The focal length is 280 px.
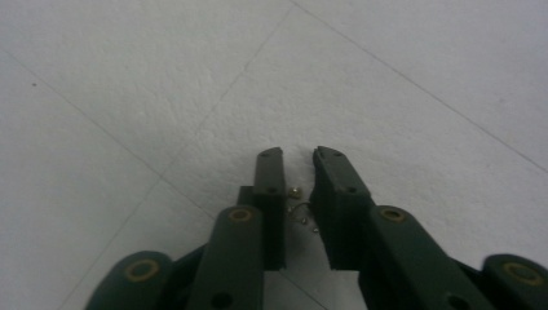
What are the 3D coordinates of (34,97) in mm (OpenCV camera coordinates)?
(-105, -25, 122)

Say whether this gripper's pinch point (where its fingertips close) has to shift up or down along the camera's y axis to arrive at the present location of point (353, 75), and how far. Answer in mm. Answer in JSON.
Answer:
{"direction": "up", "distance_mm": 38}

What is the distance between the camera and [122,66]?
4.73 inches

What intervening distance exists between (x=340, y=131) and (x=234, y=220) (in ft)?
0.206

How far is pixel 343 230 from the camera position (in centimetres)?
7.2

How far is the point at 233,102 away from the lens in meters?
0.115

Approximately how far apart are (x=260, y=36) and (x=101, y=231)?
104 millimetres

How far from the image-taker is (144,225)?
114 mm

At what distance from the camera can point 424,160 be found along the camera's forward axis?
10.9cm

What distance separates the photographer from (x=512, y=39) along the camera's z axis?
0.363ft

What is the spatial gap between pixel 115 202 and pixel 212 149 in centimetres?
4.6

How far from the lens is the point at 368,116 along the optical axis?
0.365 feet

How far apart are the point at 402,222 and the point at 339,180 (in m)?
0.018

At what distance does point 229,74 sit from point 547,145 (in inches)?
4.99

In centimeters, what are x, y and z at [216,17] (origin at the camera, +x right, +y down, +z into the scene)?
(-2.4, -5.9, 11.9)

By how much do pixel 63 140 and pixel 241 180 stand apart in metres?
0.079

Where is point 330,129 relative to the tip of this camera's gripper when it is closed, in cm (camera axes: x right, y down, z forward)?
(1.4, -1.6, 0.0)

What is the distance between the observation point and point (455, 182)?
10.7cm

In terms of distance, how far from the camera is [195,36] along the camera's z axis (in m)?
0.119

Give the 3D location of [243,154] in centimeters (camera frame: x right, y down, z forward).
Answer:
(-1.2, 0.0, 11.3)

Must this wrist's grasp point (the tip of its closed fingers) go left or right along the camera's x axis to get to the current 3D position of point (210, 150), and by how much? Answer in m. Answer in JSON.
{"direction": "left", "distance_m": 0.035}

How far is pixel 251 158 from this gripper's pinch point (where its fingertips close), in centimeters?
1.8
